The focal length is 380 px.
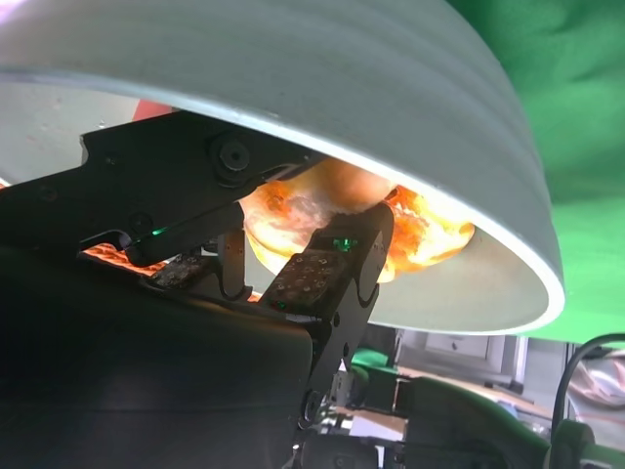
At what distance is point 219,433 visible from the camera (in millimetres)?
62

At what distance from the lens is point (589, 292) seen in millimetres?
349

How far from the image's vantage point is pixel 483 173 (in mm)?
69

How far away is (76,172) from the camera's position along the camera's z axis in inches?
2.56

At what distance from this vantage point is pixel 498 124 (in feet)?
0.264

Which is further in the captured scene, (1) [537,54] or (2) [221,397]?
(1) [537,54]

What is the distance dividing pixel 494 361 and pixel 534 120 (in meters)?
1.955

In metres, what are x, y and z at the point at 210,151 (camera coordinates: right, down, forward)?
(-0.022, -0.016, 0.077)

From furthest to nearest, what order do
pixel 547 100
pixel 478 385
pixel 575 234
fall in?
pixel 478 385 → pixel 575 234 → pixel 547 100

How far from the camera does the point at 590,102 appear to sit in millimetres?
154

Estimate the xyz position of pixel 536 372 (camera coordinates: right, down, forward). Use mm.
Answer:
(1110, 704, 1901)

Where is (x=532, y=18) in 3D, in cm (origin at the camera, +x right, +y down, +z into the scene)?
(7.4, -7.4, 12.8)

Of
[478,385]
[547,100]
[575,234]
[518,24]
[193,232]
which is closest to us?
[193,232]

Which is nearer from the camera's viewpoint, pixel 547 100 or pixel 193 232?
pixel 193 232

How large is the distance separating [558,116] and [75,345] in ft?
0.630

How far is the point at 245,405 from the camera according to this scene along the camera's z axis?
2.58 inches

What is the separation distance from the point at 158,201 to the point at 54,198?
17 millimetres

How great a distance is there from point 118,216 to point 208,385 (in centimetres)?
3.4

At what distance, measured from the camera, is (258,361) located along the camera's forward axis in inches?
2.62

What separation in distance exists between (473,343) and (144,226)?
6.958ft

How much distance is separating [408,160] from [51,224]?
0.059 metres

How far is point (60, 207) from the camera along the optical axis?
0.063 m

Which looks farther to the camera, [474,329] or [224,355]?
[474,329]
